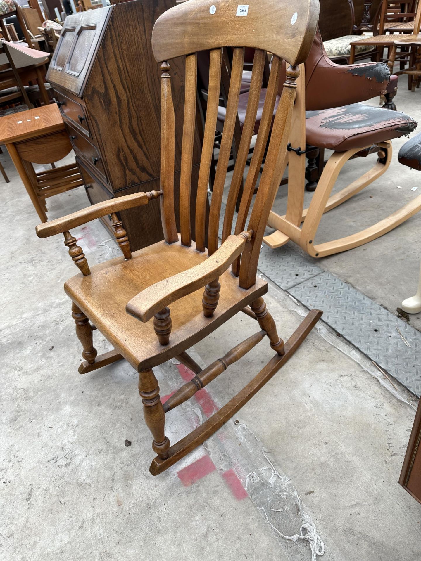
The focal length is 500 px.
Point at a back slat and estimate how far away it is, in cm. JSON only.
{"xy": [258, 151], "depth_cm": 131.7}
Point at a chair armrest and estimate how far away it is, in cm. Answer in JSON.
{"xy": [93, 213], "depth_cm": 151.6}
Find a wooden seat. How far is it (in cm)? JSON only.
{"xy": [140, 278], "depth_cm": 153.1}
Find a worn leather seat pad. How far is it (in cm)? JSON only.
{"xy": [355, 126], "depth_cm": 193.6}
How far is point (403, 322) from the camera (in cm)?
178.7
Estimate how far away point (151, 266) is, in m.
1.583
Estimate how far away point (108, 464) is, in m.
1.527
